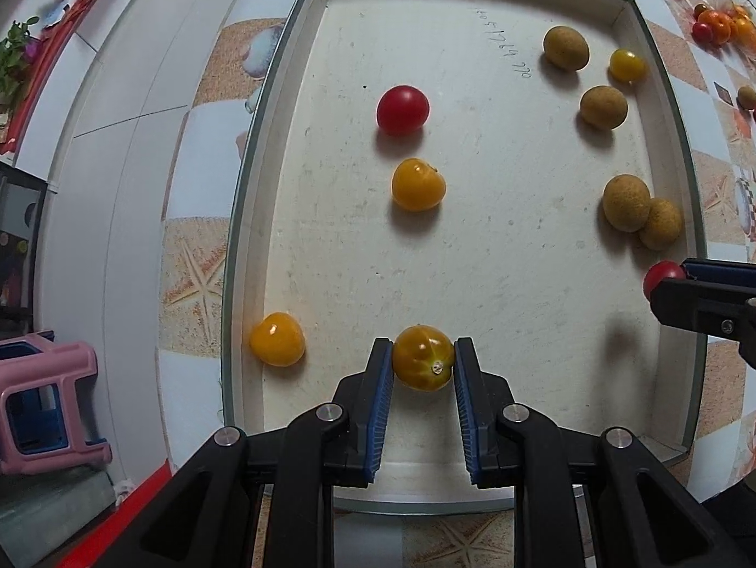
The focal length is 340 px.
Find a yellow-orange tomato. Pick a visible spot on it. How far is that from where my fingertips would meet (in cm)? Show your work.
Where the fingertips would meet: pixel (423, 349), depth ≈ 13.1 cm
Yellow-orange tomato: pixel (422, 357), depth ≈ 11.2 cm
Forward = object depth - fingertip depth = 11.2 - 13.1 = -1.9 cm
Right of the fingertips ≈ 0.0 cm
Down from the fingertips ≈ -0.2 cm
Total distance = sqrt(forward^2 + right^2 + down^2) = sqrt((-1.9)^2 + 0.0^2 + (-0.2)^2) = 1.9 cm
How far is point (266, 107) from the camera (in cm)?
12.1
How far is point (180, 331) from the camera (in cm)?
13.1
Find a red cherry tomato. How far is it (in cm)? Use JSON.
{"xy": [404, 107], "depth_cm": 13.5}
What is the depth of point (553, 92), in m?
0.163
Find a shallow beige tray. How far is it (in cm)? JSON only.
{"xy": [519, 266], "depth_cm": 14.8}
